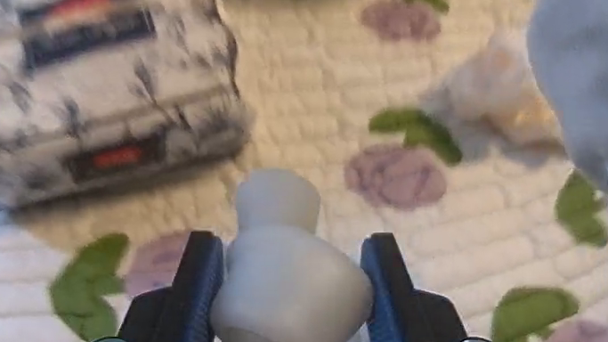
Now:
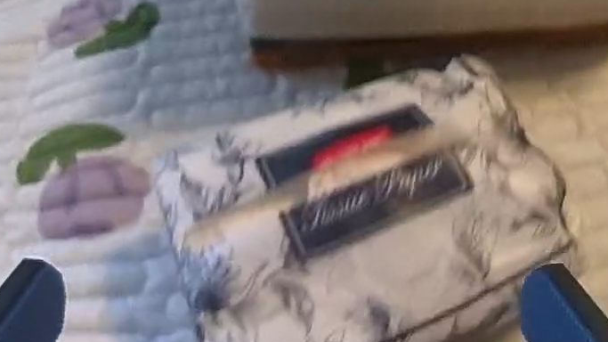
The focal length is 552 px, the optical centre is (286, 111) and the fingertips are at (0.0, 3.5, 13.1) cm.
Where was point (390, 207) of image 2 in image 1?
[95, 42]
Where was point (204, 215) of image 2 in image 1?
out of view
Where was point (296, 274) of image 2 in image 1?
[24, 79]
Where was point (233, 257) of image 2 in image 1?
out of view
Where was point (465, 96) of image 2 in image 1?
out of view
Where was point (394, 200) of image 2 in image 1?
[99, 38]
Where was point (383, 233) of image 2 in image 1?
[85, 58]
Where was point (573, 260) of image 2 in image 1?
[234, 103]
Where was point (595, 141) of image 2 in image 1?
[321, 47]
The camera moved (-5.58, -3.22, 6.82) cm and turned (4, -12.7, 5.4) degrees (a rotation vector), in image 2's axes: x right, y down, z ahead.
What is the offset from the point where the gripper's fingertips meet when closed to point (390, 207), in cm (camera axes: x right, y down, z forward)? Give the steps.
Match in image 1: (95, 42)
Lens distortion: too large to triangulate
Estimated depth: about 14.1 cm
Right of the camera = (x - centre x) * depth / focal length = (390 - 286) * 14.1 / 552 = 2.7 cm
Down from the camera = (y - centre y) * depth / focal length = (207 - 111) * 14.1 / 552 = 2.5 cm
From the fingertips = (right, down, depth) - fingertips = (2.7, 2.5, 14.1) - (0.0, 3.5, 13.1) = (2.7, -1.0, 1.0) cm
Is that point where the fingertips would close? maybe
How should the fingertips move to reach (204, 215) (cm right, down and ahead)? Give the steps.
Match in image 1: out of view, so can't triangulate
Estimated depth: about 14.4 cm
Right of the camera = (x - centre x) * depth / focal length = (204 - 286) * 14.4 / 552 = -2.1 cm
Down from the camera = (y - centre y) * depth / focal length = (215 - 111) * 14.4 / 552 = 2.7 cm
From the fingertips = (right, down, depth) - fingertips = (-2.1, 2.7, 14.4) - (0.0, 3.5, 13.1) = (-2.1, -0.8, 1.3) cm
Is that point where the fingertips would close? no
